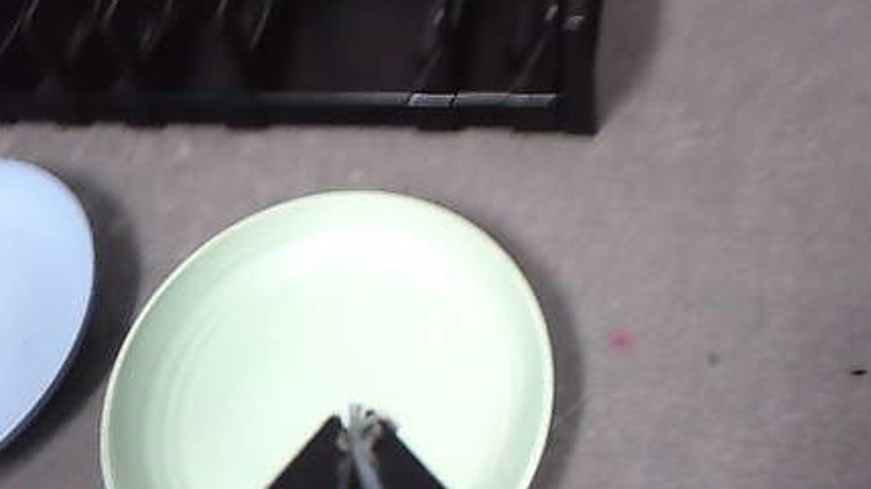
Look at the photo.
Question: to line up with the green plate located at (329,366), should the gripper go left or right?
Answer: left

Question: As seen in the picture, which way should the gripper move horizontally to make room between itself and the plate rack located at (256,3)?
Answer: right

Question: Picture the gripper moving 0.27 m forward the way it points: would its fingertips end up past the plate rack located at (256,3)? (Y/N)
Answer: N

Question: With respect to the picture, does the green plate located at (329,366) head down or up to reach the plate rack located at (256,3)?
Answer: up

